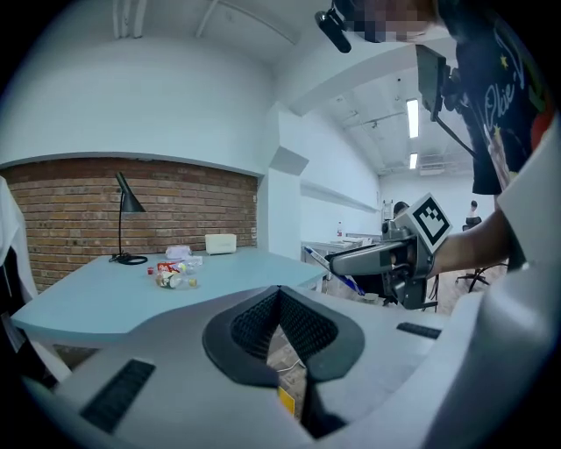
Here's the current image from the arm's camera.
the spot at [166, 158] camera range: 26.6 in
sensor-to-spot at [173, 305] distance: 10.3 in
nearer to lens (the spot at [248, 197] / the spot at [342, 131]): The spot at [248, 197]
